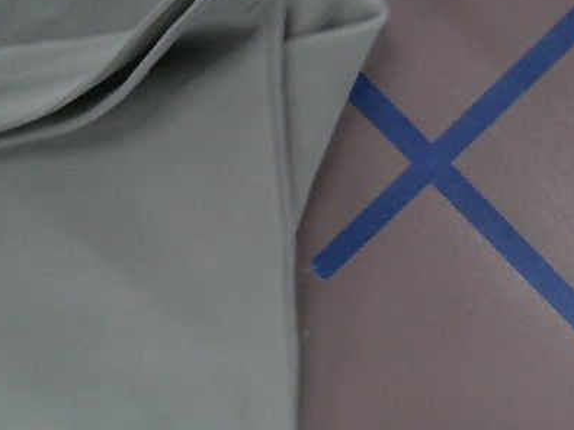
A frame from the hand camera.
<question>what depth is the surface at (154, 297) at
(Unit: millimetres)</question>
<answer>257</answer>
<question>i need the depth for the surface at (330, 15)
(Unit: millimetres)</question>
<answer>238</answer>
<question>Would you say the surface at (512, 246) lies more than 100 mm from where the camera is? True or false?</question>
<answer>true</answer>
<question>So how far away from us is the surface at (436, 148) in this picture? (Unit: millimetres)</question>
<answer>253</answer>
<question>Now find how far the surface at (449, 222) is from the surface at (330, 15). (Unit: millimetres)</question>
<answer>89</answer>
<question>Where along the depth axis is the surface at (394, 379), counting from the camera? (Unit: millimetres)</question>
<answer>273</answer>
